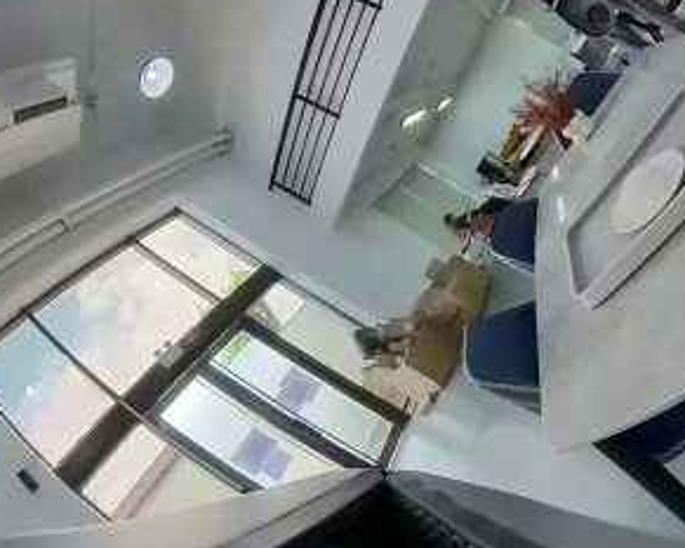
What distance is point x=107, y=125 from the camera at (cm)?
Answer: About 442.8 cm.
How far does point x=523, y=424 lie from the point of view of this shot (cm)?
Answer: Somewhere near 206.0 cm.
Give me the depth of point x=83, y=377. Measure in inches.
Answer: Looks like 124.4 in.
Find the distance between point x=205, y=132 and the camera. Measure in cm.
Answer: 533.5 cm or so.
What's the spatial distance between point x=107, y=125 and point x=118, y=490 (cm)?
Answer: Estimated: 451.4 cm.
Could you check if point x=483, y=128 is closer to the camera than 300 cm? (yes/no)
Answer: No.
